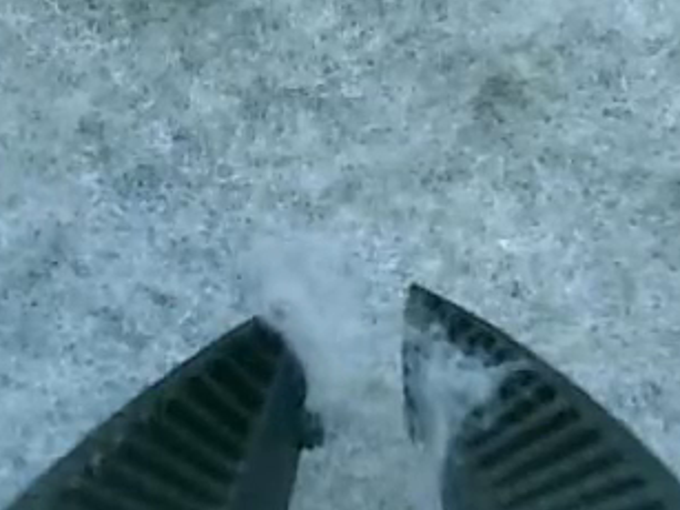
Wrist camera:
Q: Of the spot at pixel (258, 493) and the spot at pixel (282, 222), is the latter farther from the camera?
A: Yes
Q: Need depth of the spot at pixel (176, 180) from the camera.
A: About 13.6 cm
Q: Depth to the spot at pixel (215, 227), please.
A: About 13.6 cm
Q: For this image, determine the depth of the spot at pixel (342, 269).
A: About 13.5 cm
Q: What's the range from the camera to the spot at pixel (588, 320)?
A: About 13.3 cm
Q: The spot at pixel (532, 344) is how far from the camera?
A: About 13.4 cm
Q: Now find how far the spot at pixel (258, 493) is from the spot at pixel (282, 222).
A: About 4.2 cm
